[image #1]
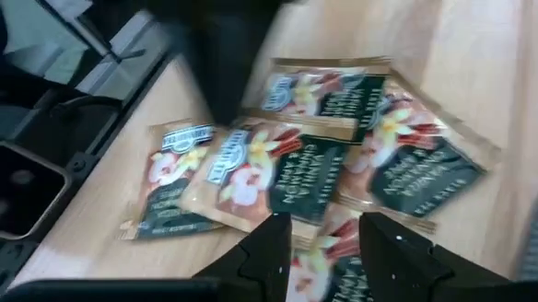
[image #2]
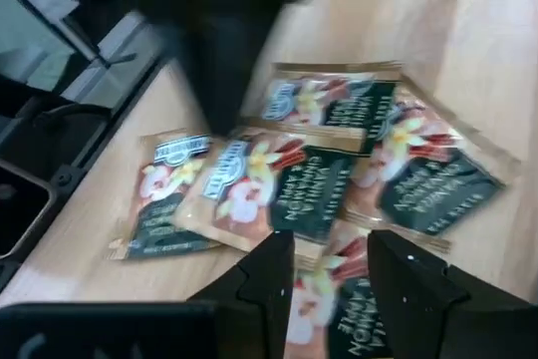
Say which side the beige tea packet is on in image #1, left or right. left
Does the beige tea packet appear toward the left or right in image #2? left
